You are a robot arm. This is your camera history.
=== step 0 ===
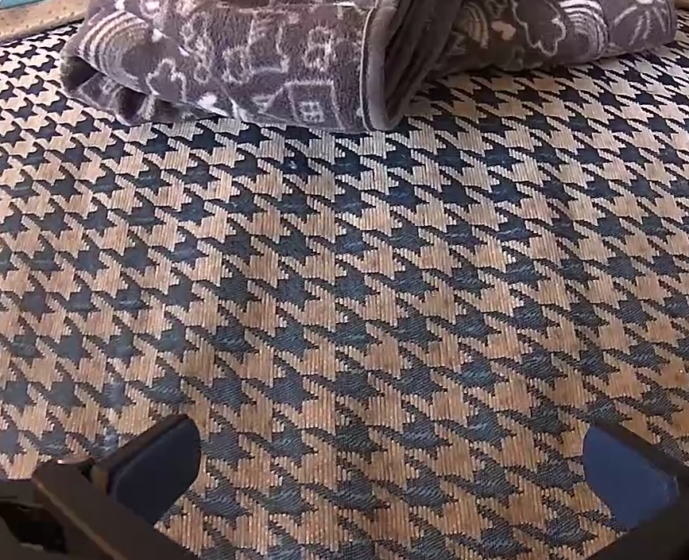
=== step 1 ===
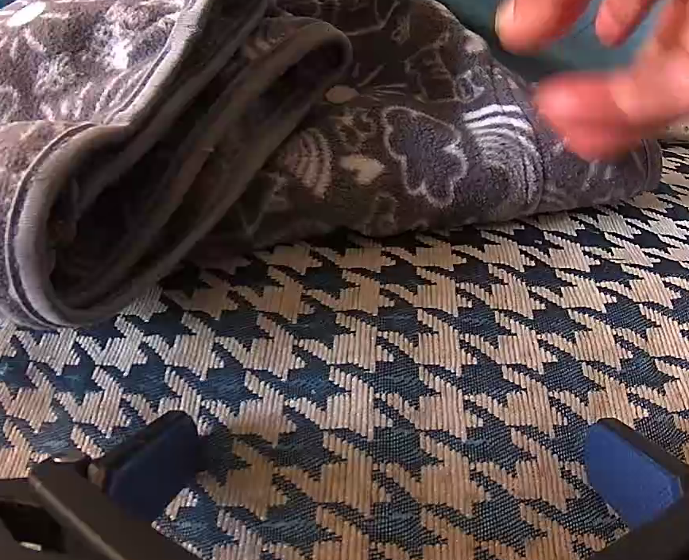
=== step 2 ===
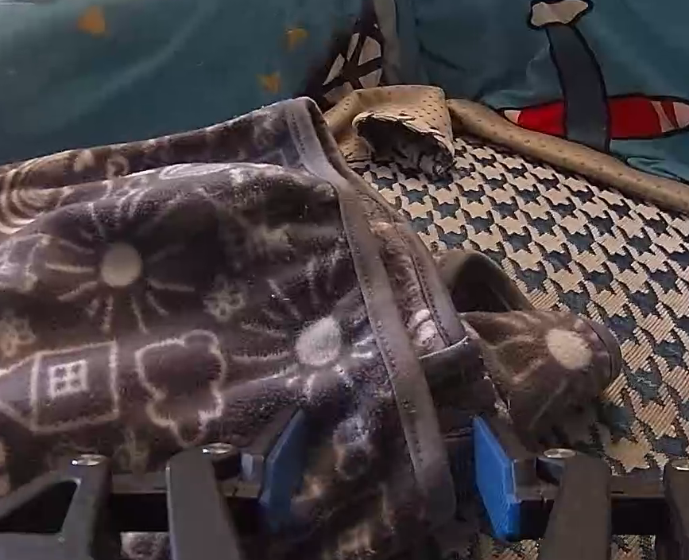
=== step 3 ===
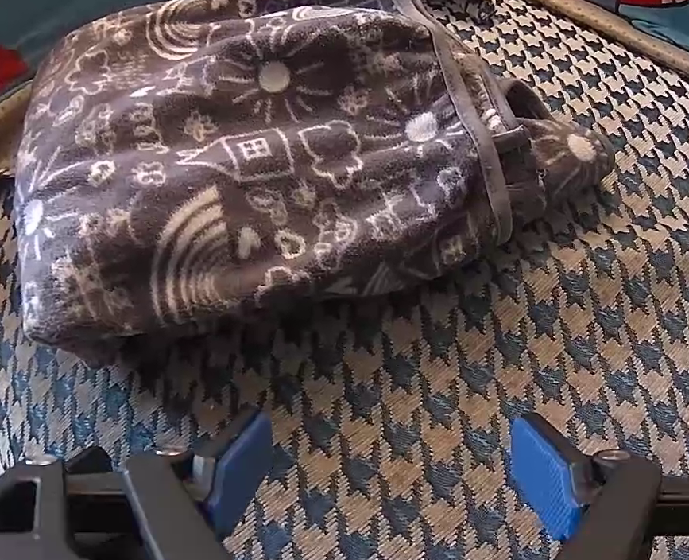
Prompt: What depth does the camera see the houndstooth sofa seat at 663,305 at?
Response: 26.6 centimetres from the camera.

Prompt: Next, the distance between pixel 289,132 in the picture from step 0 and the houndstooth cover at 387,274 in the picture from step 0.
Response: Roughly 9.4 centimetres.

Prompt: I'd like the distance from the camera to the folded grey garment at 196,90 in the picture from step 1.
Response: It's 17.6 centimetres away.

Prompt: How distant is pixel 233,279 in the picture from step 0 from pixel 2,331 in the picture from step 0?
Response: About 11.4 centimetres, straight-line.

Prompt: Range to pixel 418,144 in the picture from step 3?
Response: Maybe 27.8 centimetres.

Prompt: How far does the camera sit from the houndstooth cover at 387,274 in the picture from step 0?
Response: Close to 25.2 centimetres.

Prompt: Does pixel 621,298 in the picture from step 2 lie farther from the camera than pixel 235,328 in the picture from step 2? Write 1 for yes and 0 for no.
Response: 1

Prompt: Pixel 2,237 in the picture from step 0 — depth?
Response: It's about 26.7 centimetres away.

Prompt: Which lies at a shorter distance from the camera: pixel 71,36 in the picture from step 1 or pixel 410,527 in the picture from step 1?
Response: That's pixel 410,527 in the picture from step 1.

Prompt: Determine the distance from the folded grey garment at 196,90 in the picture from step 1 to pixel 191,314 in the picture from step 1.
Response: It comes to 7.1 centimetres.

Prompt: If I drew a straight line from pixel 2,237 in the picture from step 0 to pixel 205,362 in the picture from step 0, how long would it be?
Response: Estimated: 13.7 centimetres.

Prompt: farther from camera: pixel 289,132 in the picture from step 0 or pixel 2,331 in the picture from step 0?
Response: pixel 289,132 in the picture from step 0

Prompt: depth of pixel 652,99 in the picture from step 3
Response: Maybe 35.7 centimetres.

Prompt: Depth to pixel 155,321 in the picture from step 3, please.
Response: It's roughly 22.6 centimetres from the lens.

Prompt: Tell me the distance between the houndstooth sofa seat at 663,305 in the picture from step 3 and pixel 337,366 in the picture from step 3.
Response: 16.3 centimetres or so.

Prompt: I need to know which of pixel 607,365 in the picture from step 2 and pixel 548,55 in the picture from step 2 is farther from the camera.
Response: Pixel 548,55 in the picture from step 2, by depth.

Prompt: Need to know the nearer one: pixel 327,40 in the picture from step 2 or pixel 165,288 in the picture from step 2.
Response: Pixel 165,288 in the picture from step 2, it seems.

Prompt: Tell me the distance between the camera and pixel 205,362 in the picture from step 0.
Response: The camera is 23.1 centimetres from pixel 205,362 in the picture from step 0.

